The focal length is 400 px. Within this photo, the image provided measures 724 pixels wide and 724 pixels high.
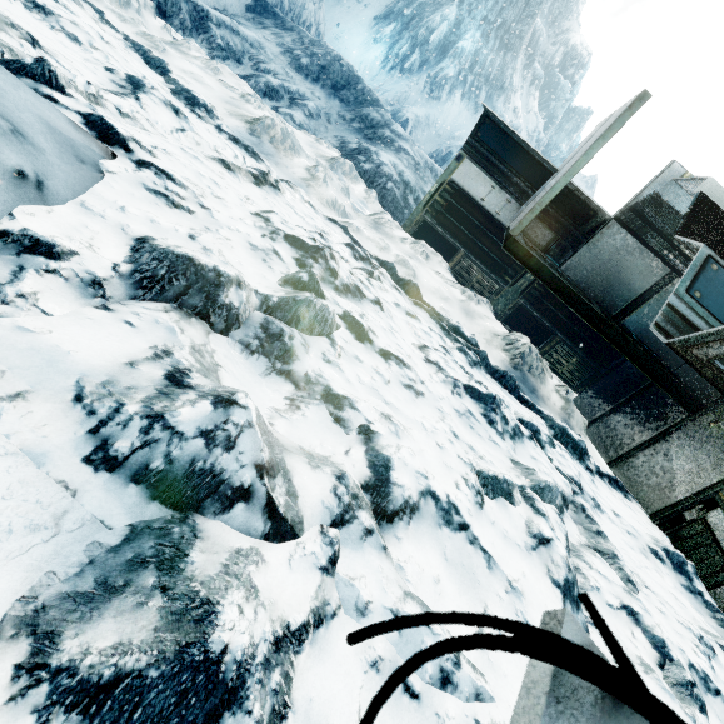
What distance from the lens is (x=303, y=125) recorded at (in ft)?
47.6

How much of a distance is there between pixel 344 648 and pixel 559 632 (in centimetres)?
81

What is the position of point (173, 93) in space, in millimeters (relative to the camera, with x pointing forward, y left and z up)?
(6840, 3274, 4657)

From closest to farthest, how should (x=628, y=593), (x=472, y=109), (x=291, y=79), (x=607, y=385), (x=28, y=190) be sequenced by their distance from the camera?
(x=28, y=190) → (x=628, y=593) → (x=607, y=385) → (x=291, y=79) → (x=472, y=109)

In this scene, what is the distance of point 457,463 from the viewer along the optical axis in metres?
2.67

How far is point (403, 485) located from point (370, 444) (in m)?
0.29

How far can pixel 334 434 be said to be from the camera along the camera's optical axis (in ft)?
7.05

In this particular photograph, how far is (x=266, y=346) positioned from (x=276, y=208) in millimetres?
4005

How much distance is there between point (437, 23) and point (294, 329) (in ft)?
122

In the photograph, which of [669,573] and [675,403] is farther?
[675,403]

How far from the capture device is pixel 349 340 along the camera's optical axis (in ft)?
10.2

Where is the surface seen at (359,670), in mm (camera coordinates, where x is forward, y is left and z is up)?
(1236, 9, -942)

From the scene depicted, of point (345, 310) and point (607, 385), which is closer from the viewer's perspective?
point (345, 310)

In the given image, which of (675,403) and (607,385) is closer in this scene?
(675,403)

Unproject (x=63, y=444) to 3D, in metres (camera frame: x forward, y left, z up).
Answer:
(1.20, 0.90, -0.25)

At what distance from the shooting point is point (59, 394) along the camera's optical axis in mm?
1279

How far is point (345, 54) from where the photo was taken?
97.7ft

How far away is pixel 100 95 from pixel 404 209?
12.2m

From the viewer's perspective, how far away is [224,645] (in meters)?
0.92

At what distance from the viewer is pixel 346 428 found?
223cm

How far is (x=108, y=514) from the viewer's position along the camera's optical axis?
45.5 inches

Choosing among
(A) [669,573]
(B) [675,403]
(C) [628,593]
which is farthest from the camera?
(B) [675,403]

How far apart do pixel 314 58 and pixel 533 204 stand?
50.1 feet
